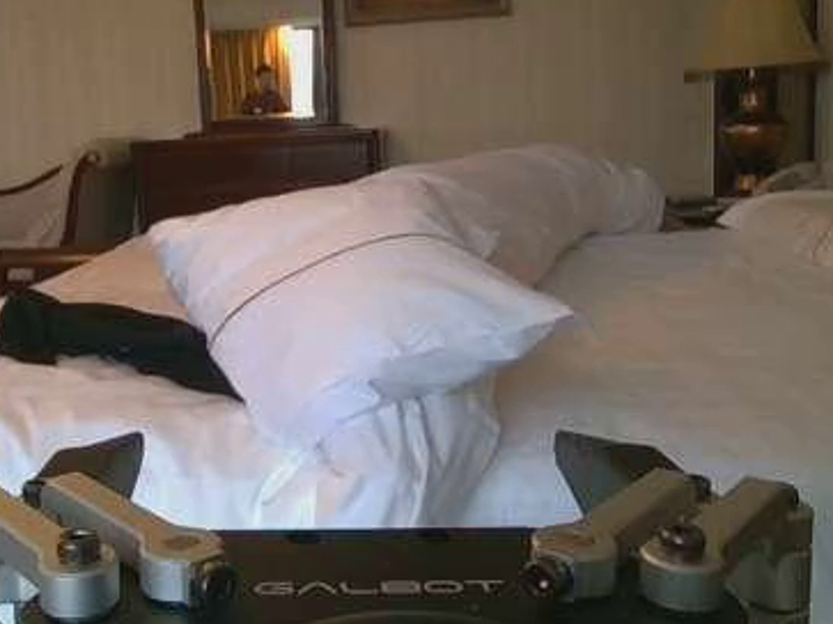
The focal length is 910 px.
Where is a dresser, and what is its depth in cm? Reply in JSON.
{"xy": [198, 173], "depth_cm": 401.7}
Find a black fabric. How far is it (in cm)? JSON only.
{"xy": [40, 329], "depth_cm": 118.6}
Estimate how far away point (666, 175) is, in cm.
406.7
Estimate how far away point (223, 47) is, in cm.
432.8
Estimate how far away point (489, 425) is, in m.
0.945
